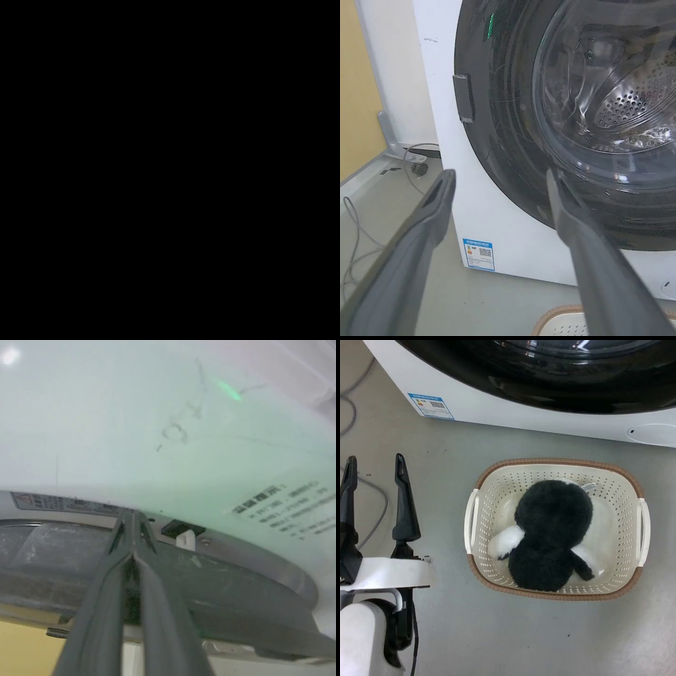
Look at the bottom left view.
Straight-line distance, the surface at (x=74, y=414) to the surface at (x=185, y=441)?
3.3 cm
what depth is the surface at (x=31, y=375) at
5.1 cm
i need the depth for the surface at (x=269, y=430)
6.8 cm
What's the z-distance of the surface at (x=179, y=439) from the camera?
6.6 cm
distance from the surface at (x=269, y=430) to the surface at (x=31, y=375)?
6.5 cm
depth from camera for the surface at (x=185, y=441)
6.7 cm
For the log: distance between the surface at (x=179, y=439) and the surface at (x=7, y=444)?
5.6 cm
